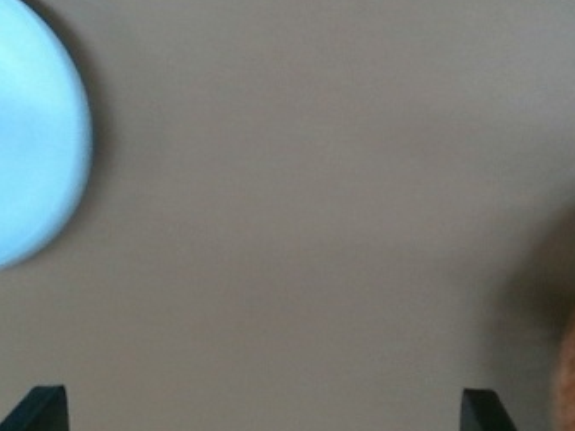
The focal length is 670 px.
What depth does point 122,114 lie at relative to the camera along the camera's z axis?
0.437m

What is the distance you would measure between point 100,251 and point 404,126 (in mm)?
224

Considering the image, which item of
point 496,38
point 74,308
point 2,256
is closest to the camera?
point 496,38

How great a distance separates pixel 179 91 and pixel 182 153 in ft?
0.134

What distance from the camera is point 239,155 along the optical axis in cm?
44.2

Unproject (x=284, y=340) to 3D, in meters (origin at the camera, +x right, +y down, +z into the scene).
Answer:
(-0.002, 0.088, 0.478)

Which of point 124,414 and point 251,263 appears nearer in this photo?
point 251,263

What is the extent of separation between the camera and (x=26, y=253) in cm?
46.7

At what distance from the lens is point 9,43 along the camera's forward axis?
418 millimetres

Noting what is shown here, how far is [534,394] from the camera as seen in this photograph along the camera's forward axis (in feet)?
1.582

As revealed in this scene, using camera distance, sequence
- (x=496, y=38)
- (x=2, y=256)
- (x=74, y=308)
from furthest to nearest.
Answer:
(x=74, y=308) > (x=2, y=256) > (x=496, y=38)

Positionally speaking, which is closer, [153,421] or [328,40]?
[328,40]

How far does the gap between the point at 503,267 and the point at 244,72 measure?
22.0 cm

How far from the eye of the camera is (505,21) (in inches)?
16.19

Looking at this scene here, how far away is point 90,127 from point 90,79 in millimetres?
32

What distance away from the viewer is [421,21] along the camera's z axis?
1.356 ft

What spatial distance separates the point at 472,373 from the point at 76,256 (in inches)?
11.48

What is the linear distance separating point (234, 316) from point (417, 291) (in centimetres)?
13.0

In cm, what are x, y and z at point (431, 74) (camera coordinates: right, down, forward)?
(9.3, -9.1, 42.2)

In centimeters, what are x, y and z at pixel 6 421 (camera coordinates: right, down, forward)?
(-5.6, 4.1, 13.6)

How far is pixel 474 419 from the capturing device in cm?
13.8

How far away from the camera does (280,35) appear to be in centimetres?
41.9
